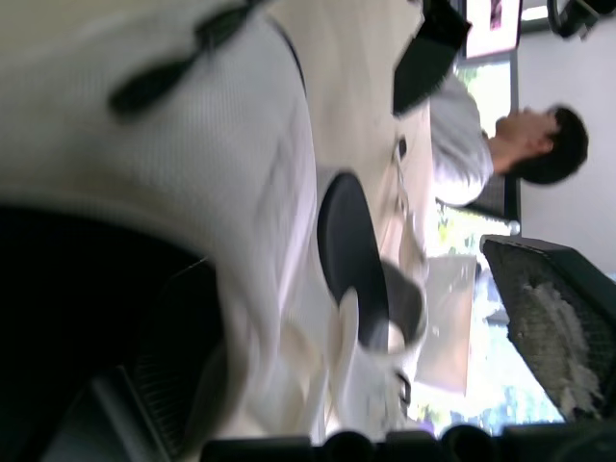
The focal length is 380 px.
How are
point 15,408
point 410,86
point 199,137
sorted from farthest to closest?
point 410,86 > point 199,137 > point 15,408

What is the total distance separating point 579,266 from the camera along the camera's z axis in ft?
0.230

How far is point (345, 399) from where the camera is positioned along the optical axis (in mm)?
172

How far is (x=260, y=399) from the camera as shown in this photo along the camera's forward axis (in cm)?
11.4

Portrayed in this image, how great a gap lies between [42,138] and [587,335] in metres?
0.102

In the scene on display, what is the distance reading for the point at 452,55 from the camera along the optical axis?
19.9cm

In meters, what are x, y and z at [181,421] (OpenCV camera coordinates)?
(-0.027, 0.039, 0.077)

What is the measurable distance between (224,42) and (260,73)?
0.013 m

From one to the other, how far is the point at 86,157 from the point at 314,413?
0.404 ft

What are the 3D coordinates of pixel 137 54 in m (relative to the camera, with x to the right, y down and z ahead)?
(-0.037, -0.038, 0.078)

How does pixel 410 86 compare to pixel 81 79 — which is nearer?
pixel 81 79

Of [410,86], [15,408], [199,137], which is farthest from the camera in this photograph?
[410,86]

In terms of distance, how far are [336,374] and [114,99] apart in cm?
14.0

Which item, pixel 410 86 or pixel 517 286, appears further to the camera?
pixel 410 86

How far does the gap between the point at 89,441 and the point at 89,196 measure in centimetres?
4.2

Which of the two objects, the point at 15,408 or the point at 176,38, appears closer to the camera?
the point at 15,408

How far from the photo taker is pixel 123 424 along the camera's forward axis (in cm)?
6.6

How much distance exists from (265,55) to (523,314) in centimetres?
9.7

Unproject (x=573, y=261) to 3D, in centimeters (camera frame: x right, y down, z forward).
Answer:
(5.1, 0.5, 7.1)

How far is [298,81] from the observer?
0.431ft

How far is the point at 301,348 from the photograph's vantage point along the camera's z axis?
0.476 ft

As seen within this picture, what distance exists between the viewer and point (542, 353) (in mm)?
76

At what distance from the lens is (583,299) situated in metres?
0.065
